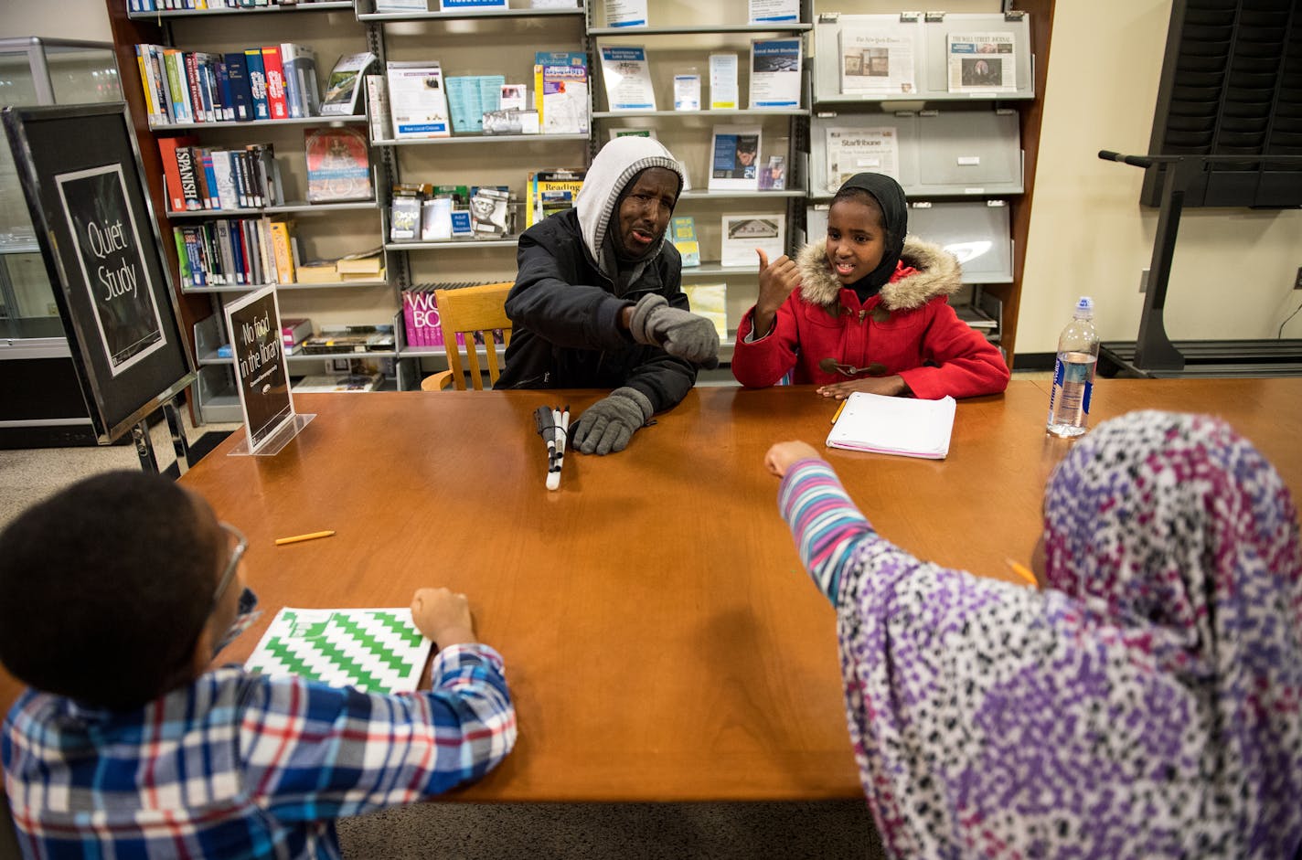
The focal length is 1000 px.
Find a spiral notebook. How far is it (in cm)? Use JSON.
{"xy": [894, 426], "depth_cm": 186.3}
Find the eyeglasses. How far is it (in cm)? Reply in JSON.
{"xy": [229, 564], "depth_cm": 103.7}
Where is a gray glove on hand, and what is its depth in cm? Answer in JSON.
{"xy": [675, 331], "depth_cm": 173.1}
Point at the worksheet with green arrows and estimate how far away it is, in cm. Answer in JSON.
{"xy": [344, 648], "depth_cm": 125.2}
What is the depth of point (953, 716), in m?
0.949
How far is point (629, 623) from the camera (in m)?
1.304
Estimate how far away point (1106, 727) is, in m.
0.883
